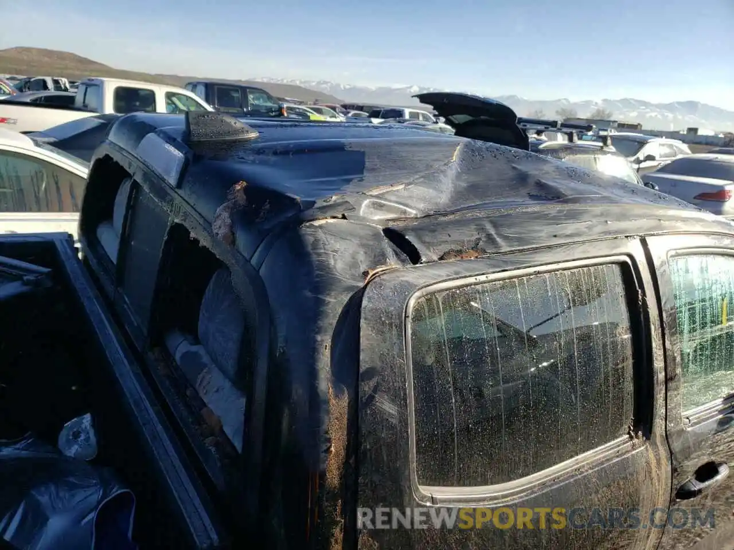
sensor-to-surface at <346, 436> distance - 1.76 metres
Distance (the surface at <346, 436>, the dirty window glass near <518, 374>) - 0.53 metres
the dirty window glass near <518, 374> depth from viewpoint - 2.04 metres
the surface at <690, 331> camera distance - 2.48 metres
the surface at <668, 278> depth - 2.37 metres
the surface at <690, 331> ↔ the surface at <668, 278> distance - 0.22 metres
the surface at <627, 425> camera distance - 2.29 metres
